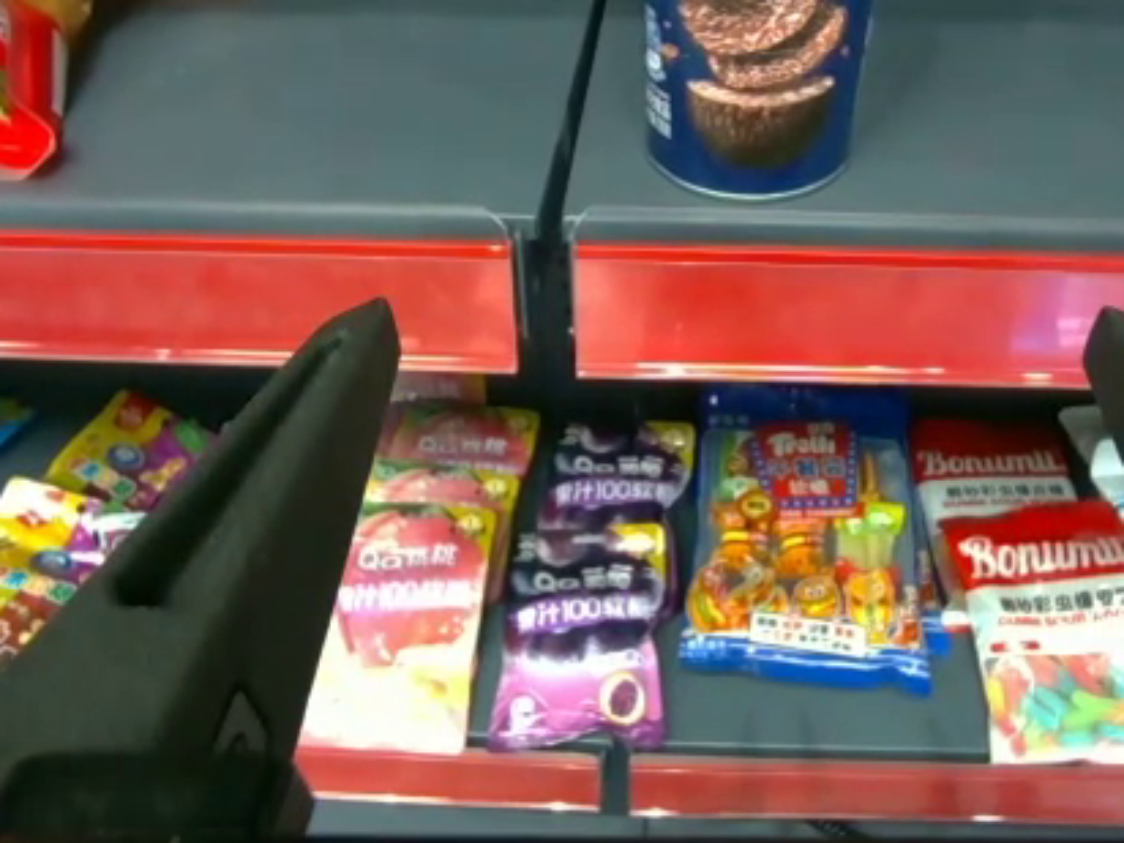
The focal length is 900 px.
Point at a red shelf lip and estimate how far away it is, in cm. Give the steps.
Position in the image: (691, 309)
Opposite edges: (1062, 386), (1066, 255)
Size in pixels = sqrt((1066 - 1062)^2 + (386 - 255)^2) = 131 px
Real size: about 3.9 cm
Depth = focal length * real size / size in pixels = 900 * 3.9 / 131 = 26.8 cm
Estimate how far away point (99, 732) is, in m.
0.07
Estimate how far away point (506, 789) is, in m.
0.57
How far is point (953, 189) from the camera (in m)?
0.27
